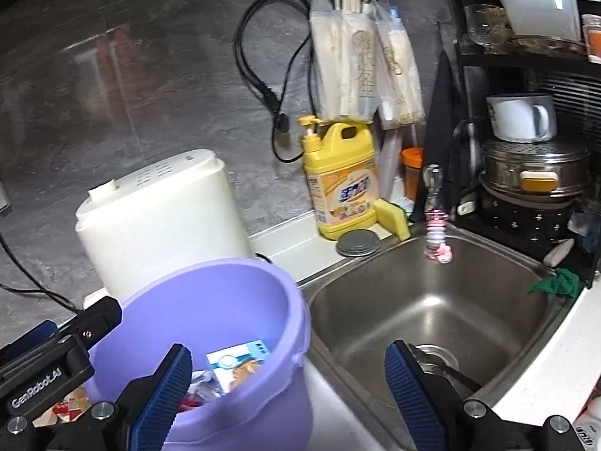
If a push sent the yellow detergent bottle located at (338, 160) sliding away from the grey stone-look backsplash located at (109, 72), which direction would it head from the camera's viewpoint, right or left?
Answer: Right.
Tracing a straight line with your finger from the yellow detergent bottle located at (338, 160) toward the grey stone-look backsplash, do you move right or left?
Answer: Left.
